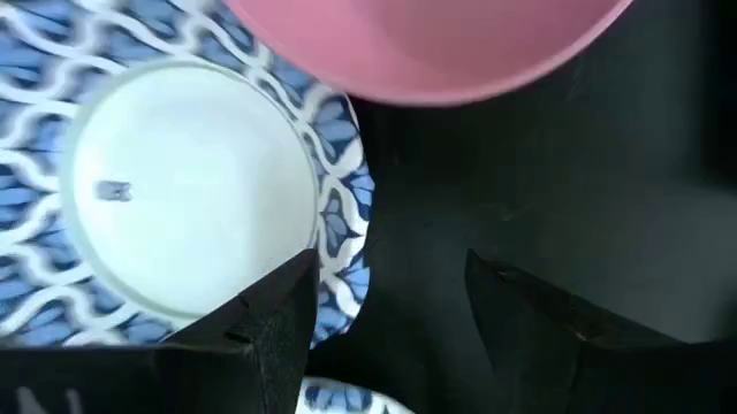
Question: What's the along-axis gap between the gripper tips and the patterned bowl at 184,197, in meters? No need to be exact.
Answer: 0.08 m

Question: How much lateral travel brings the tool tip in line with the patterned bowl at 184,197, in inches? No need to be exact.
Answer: 4 in left

